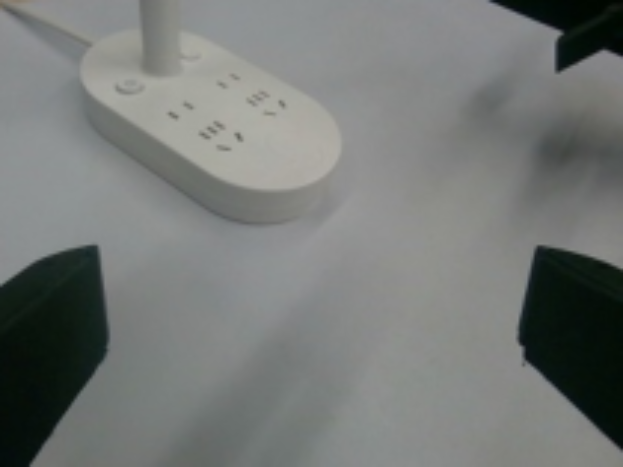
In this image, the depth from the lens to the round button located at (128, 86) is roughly 0.247 m.
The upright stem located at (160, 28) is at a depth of 0.238 m.
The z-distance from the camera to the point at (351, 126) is 0.324 m.
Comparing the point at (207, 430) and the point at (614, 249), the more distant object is the point at (614, 249).
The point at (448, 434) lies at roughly 0.204 m from the camera.
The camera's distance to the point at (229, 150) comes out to 0.237 m.
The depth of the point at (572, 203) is 0.327 m.
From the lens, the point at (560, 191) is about 0.333 m away.
